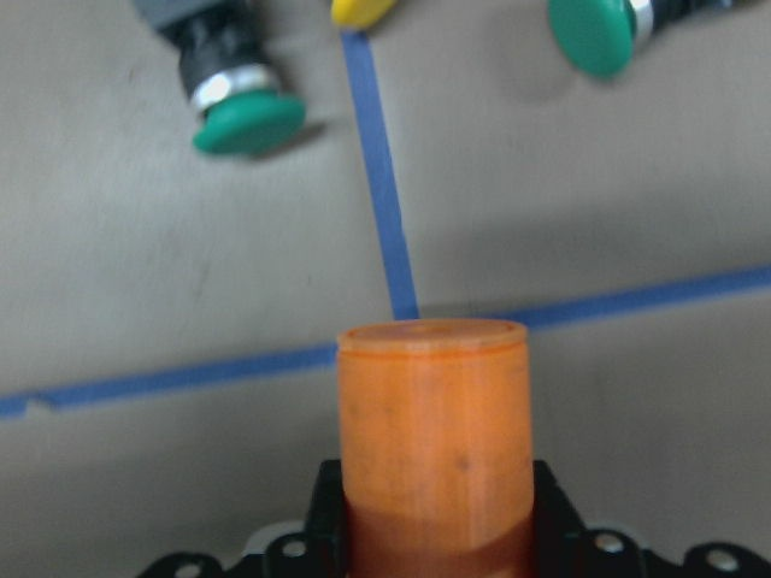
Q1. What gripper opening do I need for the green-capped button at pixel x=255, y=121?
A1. 31 mm.

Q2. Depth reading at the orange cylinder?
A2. 117 mm.

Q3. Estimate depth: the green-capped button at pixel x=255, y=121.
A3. 173 mm.

